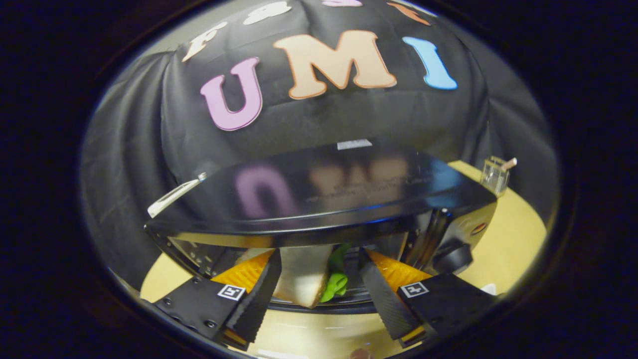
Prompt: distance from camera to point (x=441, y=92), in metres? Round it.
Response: 0.38

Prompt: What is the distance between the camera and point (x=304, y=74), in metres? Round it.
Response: 0.40

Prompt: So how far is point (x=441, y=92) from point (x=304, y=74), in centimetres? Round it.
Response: 50

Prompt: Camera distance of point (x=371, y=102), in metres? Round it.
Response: 0.45

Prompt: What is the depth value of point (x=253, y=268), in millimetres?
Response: 100

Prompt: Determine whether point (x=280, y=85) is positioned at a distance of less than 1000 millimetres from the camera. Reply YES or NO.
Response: YES

